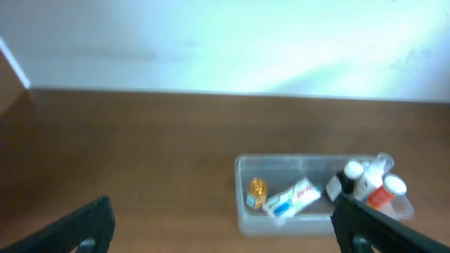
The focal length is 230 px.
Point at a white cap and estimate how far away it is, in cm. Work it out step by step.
Pixel: (354, 169)
Opposite edges: (348, 177), (359, 162)
Span in pixels = √((359 − 348)² + (177 − 162)²) = 19 px
Actual span ≈ 3.7 cm
Distance = focal length × actual span / span in pixels = 230 × 3.7 / 19 = 44.8 cm
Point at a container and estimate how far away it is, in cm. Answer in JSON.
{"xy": [280, 169], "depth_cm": 48.2}
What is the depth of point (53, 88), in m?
0.713
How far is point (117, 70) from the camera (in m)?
0.687
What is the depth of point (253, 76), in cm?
72.7
